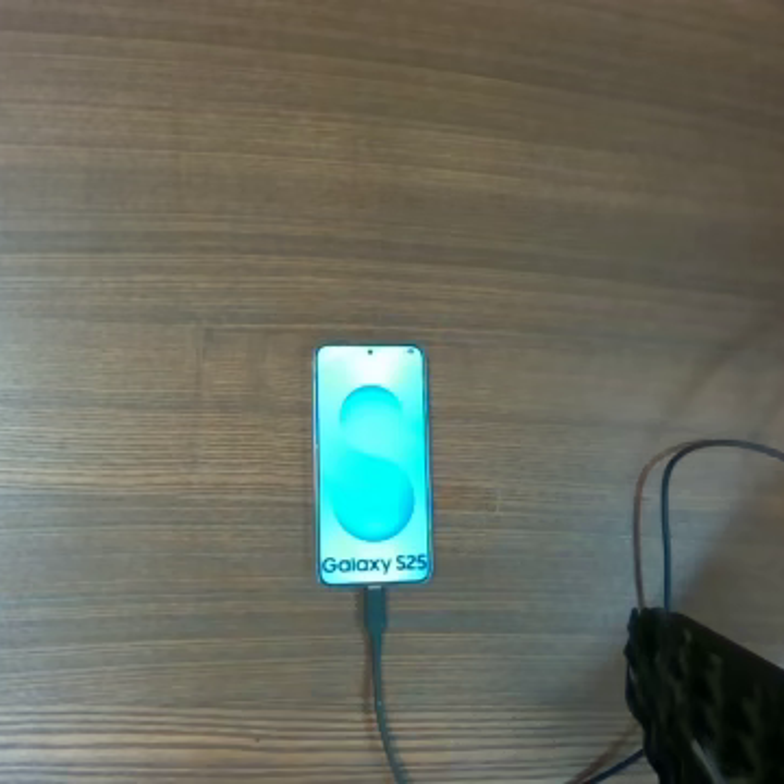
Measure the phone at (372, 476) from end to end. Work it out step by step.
Actual size ≈ 14.3 cm
Edge pixels: (369, 348), (375, 583)
Size in the image = √((375 - 369)² + (583 - 348)²) = 235 px
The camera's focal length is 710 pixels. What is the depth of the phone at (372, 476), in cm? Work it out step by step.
Depth = focal length · actual size / size in the image = 710 · 14.3 / 235 = 43.2 cm
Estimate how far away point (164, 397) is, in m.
0.42
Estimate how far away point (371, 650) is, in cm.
42.6
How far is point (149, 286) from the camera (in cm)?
43.0
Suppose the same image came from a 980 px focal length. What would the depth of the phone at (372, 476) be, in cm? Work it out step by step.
Depth = focal length · actual size / size in the image = 980 · 14.3 / 235 = 59.6 cm
